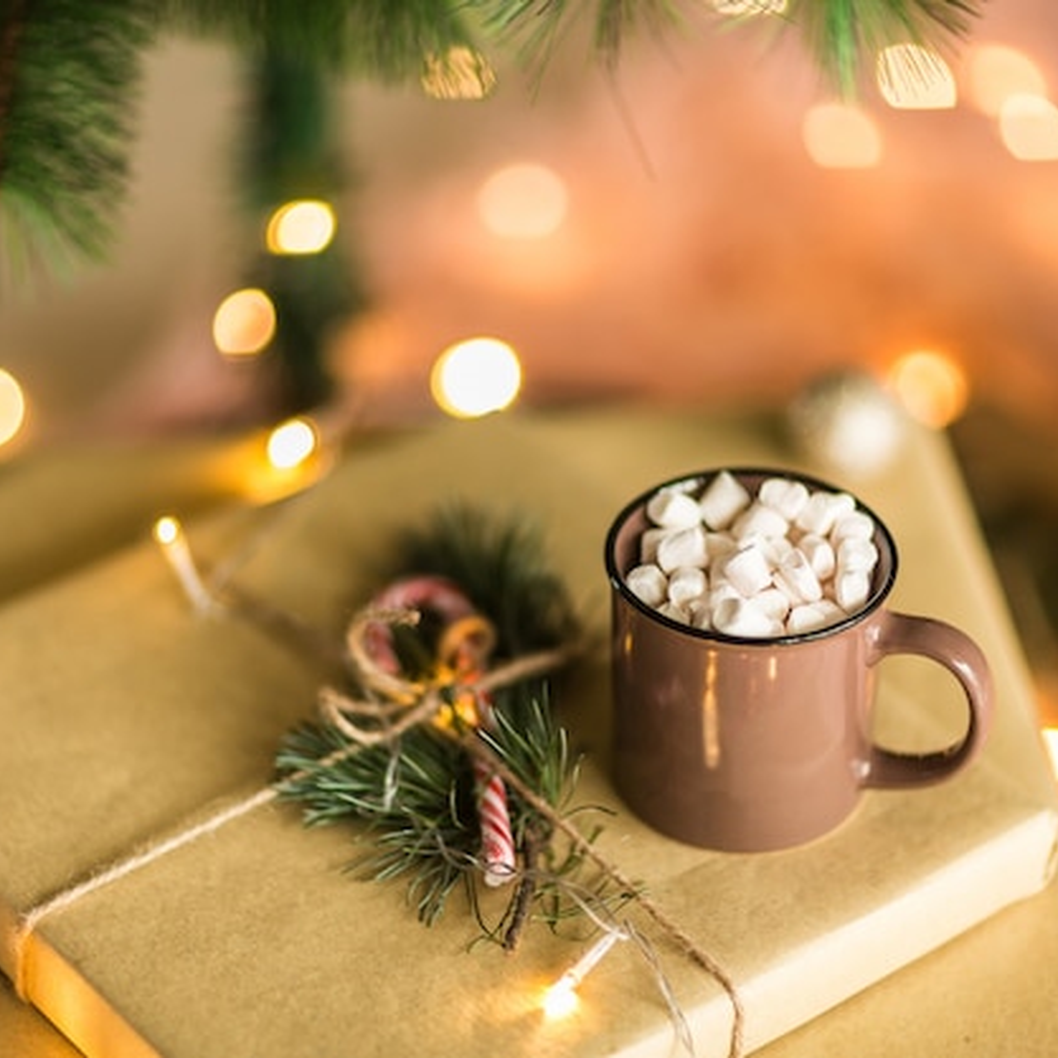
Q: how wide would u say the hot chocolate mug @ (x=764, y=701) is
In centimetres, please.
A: I'd say 11.4 cm.
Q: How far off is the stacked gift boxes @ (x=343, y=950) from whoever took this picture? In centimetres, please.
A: Looks like 86.7 cm.
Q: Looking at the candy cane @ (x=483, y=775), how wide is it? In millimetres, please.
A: Around 33 mm across.
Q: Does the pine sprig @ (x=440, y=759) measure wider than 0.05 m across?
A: yep
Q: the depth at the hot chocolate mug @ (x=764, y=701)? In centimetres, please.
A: I'd estimate 85.7 cm.
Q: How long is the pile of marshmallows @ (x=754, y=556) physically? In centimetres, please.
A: I make the pile of marshmallows @ (x=754, y=556) about 7.1 cm.
